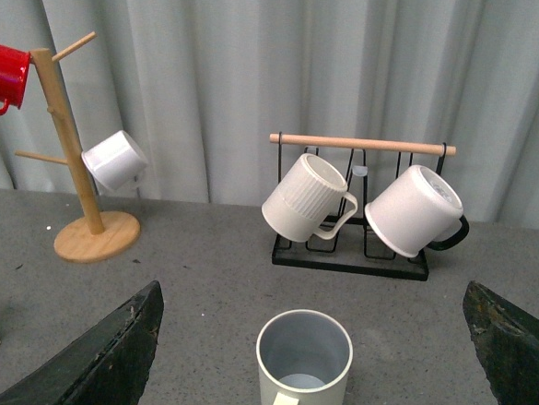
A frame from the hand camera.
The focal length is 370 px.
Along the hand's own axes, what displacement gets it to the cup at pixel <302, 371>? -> Right: 0.020m; down: 0.275m; forward: 0.174m.
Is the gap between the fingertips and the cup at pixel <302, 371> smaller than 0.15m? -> No.
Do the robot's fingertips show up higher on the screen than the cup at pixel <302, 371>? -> Yes.
